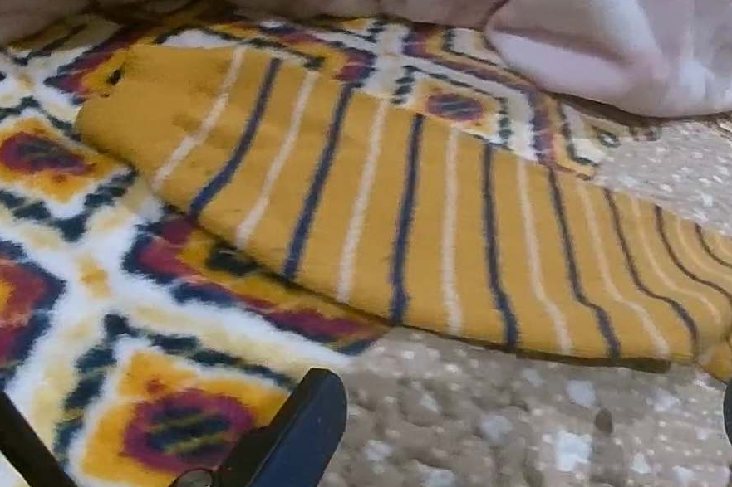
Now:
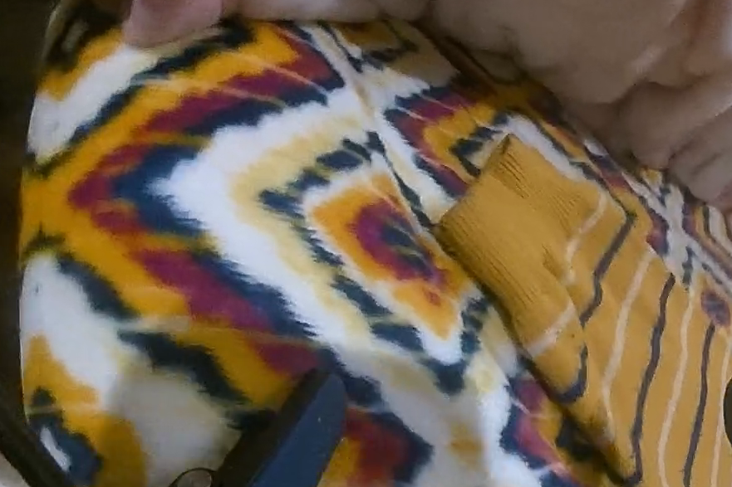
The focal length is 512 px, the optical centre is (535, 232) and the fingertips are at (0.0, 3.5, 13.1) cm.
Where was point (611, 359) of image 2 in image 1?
[268, 177]
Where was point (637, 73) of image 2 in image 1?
out of view
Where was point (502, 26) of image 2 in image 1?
out of view
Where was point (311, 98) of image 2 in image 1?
out of view
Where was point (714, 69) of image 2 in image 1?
out of view
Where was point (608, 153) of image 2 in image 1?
[292, 21]
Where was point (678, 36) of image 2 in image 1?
out of view
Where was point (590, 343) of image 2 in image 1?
[240, 170]
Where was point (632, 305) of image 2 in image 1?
[300, 127]
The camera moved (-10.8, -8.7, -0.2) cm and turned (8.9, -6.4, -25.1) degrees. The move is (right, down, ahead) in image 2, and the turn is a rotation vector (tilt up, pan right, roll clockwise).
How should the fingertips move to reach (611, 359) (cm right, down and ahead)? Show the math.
Same point in image 1: (268, 177)
Lens distortion: too large to triangulate
Estimated depth ≈ 20.8 cm
Right of the camera ≈ 3.2 cm
Down from the camera ≈ 5.3 cm
Offset = (right, down, depth) − fingertips = (3.2, 5.3, 20.8) − (0.0, 3.5, 13.1) = (3.2, 1.8, 7.7) cm
Is that point where the fingertips would close? no
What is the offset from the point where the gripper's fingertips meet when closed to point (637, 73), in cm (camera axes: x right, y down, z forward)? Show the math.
Same point in image 1: out of view, so can't triangulate
Estimated depth ≈ 24.6 cm
Right of the camera ≈ 5.2 cm
Down from the camera ≈ -8.0 cm
Offset = (right, down, depth) − fingertips = (5.2, -8.0, 24.6) − (0.0, 3.5, 13.1) = (5.2, -11.5, 11.5) cm
Is that point where the fingertips would close? no
